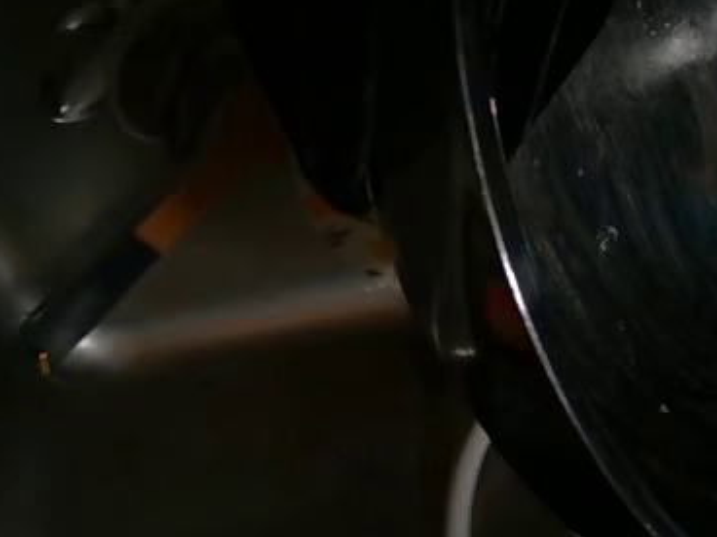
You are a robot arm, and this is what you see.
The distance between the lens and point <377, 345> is 43.4 cm.
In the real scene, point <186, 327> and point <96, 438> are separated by 7.9 cm, point to point.
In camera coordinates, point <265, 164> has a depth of 38.5 cm.
